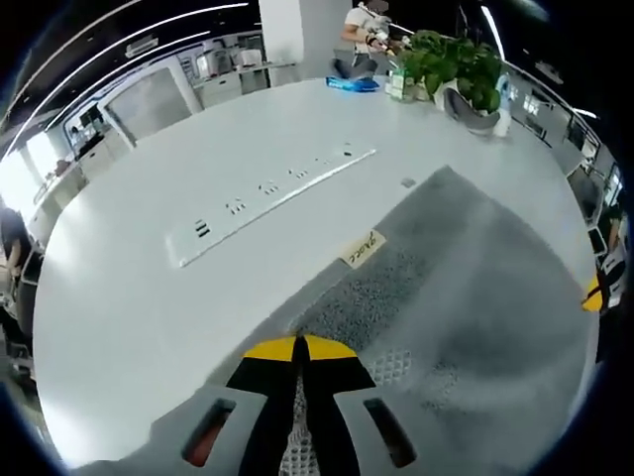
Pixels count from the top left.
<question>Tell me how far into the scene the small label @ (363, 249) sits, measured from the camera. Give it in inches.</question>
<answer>The camera is 6.5 inches from the small label @ (363, 249).</answer>
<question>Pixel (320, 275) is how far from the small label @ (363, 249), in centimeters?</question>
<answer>Somewhere around 4.1 centimeters.</answer>
